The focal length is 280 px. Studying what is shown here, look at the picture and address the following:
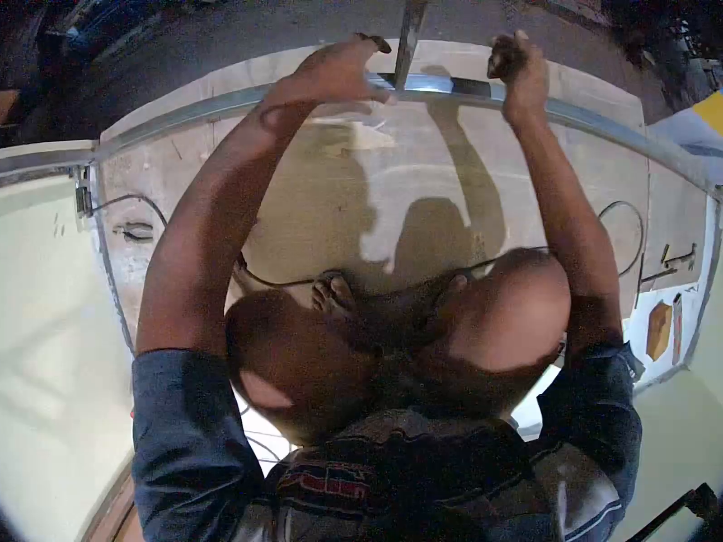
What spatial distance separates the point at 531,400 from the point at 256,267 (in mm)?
585

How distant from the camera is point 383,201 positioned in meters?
0.57

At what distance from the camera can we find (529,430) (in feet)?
0.75

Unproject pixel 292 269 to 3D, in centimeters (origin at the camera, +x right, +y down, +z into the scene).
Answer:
(-15.0, -0.3, 59.8)

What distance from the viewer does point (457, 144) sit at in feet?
1.71

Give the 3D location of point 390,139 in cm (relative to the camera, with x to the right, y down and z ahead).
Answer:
(6.1, -27.2, 52.7)

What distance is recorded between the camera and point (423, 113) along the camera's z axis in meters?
0.50

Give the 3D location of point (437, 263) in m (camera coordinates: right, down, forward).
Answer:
(0.168, -0.016, 0.602)

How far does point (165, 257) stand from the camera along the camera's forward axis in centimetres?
17.7

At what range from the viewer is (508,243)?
580 mm

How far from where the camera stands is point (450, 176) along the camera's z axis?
54.5 centimetres

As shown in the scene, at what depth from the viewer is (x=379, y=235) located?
590mm

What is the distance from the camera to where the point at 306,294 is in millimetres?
610
